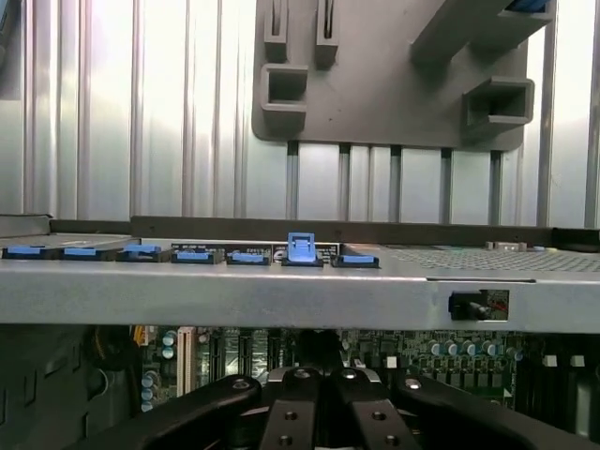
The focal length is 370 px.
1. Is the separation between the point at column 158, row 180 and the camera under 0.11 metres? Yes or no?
No
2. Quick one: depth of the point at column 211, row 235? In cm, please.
26.5 centimetres
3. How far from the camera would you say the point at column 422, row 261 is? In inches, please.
6.6 inches
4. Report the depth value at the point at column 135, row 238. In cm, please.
25.8 centimetres
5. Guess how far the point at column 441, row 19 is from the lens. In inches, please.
8.7 inches
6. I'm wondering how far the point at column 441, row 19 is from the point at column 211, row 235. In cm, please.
20.4 centimetres
